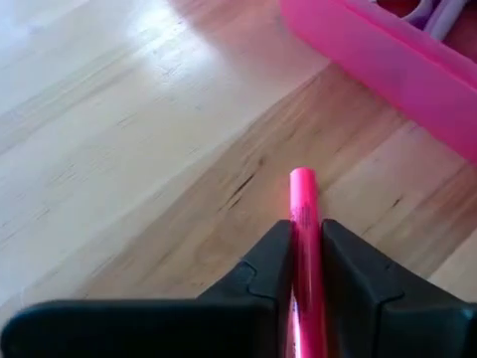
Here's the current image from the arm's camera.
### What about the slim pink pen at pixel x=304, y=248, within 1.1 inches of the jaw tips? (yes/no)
Yes.

